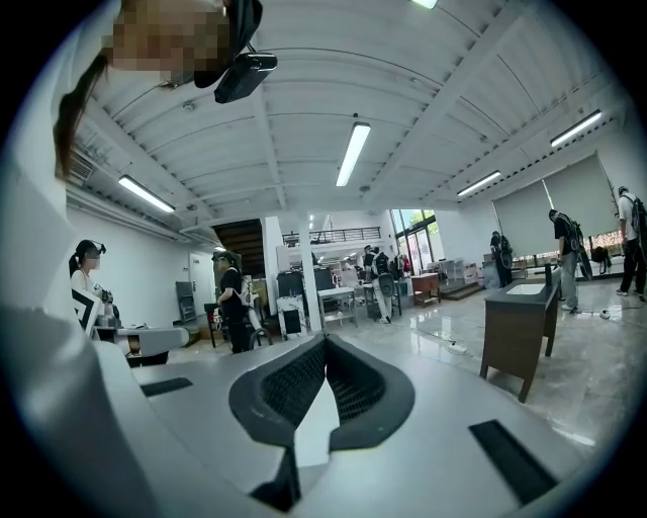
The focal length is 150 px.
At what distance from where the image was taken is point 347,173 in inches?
82.75

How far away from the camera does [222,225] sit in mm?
3590

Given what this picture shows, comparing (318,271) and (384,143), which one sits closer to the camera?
(384,143)

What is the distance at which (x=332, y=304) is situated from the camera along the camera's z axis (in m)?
3.541

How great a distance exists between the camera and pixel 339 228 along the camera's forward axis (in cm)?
555.2

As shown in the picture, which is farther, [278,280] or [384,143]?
[278,280]

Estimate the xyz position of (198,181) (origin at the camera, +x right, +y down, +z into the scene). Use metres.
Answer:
(-2.193, -1.359, 2.001)

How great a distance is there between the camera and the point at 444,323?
7.203ft

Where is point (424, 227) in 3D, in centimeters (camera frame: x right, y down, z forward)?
(350.4, -120.1, 487.4)

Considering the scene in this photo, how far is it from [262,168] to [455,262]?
5.959 m

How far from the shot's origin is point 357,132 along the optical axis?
1.358 metres

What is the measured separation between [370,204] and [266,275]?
3051 mm

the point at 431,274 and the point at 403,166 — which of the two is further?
the point at 431,274

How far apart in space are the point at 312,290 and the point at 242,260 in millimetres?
2408

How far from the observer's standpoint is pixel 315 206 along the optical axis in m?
3.427

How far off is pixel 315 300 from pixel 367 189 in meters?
2.404

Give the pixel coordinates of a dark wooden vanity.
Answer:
[521,324]

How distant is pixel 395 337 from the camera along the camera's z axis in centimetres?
217.1
